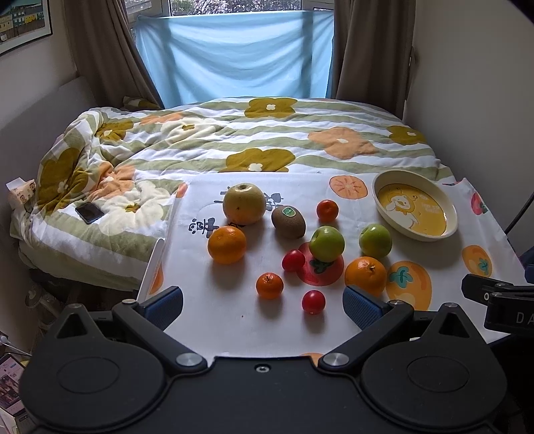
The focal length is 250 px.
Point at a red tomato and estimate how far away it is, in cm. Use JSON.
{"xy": [314, 302], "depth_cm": 30.8}
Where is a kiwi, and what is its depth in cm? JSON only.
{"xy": [288, 222], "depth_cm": 39.2}
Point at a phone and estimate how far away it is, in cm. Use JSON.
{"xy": [87, 210], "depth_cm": 75.7}
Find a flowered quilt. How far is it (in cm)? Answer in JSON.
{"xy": [128, 163], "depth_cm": 95.1}
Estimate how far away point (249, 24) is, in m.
1.178
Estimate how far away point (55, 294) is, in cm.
92.1
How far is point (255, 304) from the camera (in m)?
0.335
